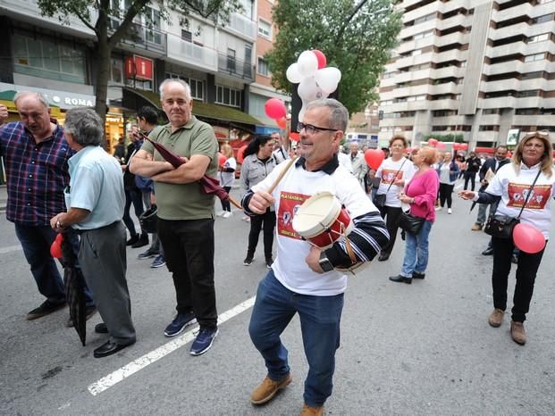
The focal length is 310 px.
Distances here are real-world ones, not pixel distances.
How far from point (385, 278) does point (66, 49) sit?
722 inches

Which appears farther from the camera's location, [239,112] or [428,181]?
[239,112]

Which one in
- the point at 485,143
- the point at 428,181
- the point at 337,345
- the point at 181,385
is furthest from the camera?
the point at 485,143

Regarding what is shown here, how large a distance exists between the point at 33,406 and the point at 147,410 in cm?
74

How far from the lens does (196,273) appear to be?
8.48 ft

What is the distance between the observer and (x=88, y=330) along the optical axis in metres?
2.95

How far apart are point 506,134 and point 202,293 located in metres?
59.3

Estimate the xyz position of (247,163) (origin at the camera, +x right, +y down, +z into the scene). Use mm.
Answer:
(-499, -729, 5153)

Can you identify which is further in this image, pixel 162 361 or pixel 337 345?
pixel 162 361

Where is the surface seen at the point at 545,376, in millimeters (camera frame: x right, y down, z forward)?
(2184, 1372, 2487)

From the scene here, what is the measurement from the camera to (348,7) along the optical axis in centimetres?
1650

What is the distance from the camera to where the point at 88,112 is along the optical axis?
2.42 metres

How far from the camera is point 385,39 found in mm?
17125

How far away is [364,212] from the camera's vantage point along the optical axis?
1.55 meters

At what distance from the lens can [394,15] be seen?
1682 cm

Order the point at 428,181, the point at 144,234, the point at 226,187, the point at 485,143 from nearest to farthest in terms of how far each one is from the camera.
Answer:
the point at 428,181 < the point at 144,234 < the point at 226,187 < the point at 485,143

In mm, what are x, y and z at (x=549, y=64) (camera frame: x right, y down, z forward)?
(40315, -21263, 45315)

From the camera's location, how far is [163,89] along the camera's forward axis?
246cm

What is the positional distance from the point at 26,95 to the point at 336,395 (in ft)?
11.4

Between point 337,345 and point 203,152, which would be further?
point 203,152

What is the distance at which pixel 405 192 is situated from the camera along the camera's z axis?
438cm

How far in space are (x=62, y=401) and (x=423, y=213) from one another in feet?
13.5

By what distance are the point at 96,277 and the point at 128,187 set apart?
2878mm
